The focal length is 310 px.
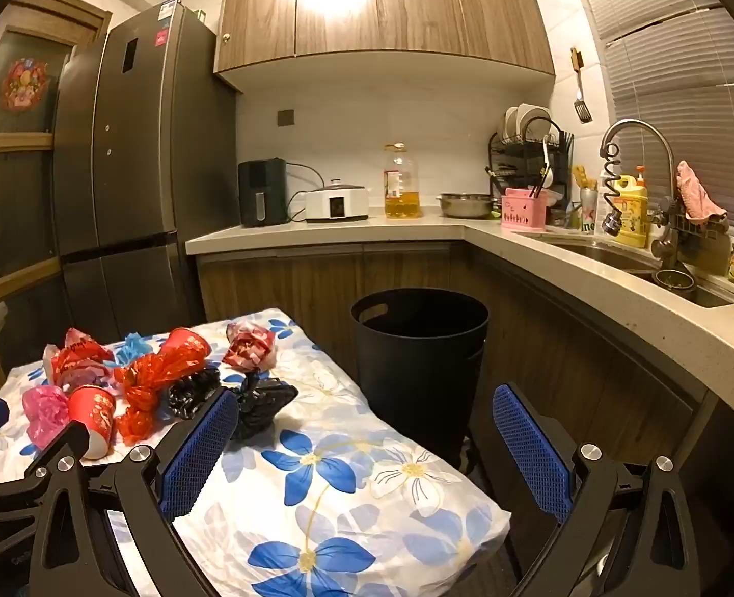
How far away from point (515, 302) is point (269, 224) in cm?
101.5

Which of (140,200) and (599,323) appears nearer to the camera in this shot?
(599,323)

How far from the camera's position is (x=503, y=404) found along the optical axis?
10.0 centimetres

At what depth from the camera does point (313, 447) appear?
30.7cm

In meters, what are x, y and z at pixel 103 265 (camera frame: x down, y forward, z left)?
(-0.129, 0.866, 1.014)

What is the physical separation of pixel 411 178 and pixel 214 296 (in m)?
0.95

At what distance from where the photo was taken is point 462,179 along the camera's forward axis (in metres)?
1.47

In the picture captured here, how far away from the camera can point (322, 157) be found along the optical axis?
1.42 metres

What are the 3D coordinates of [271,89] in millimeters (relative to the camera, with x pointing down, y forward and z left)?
(-1092, 1295, 497)

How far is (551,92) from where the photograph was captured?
1.03m

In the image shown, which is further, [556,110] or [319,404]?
[556,110]

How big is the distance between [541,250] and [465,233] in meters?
0.44

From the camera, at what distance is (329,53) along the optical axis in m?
0.96

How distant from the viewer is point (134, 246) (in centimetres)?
85.2

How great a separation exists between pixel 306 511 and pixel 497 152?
166.6 centimetres

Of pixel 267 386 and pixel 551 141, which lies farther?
pixel 551 141

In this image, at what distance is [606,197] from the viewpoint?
1.932 feet

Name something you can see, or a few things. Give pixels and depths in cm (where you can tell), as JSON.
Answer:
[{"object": "black bag", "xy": [263, 401], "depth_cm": 30.4}, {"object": "faucet", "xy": [672, 166]}, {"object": "L-shaped counter", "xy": [349, 230], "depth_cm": 98.6}]
